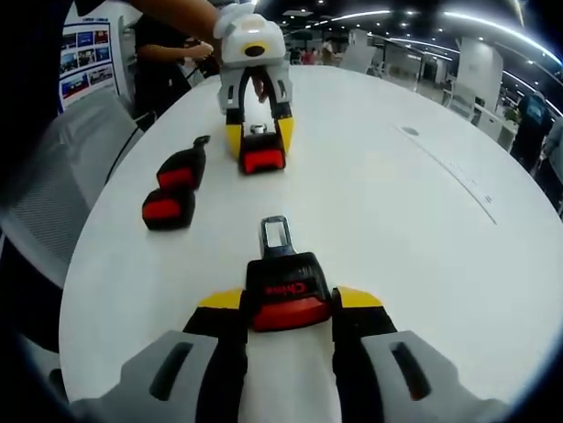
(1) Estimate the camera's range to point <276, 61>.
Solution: 0.19 meters.
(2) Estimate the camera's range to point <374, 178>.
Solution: 0.21 meters.
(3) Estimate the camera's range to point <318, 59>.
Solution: 3.91 meters.
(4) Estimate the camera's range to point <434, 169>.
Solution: 0.22 meters.
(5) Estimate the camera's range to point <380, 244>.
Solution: 0.15 meters.
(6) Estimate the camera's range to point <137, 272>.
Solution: 0.14 meters.
